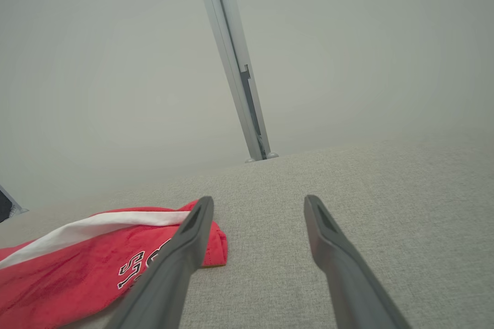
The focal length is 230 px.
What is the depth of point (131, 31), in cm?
55.5
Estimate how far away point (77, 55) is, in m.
0.586
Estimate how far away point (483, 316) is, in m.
0.133
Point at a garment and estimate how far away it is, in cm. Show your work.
Location: (39, 283)
Endpoints: (67, 224), (96, 312)
Apparent span = sqrt((96 - 67)**2 + (312 - 224)**2) = 93 px
Physical span ~ 8.1 cm
Distance from the camera = focal length * physical span / apparent span = 230 * 8.1 / 93 = 20.0 cm
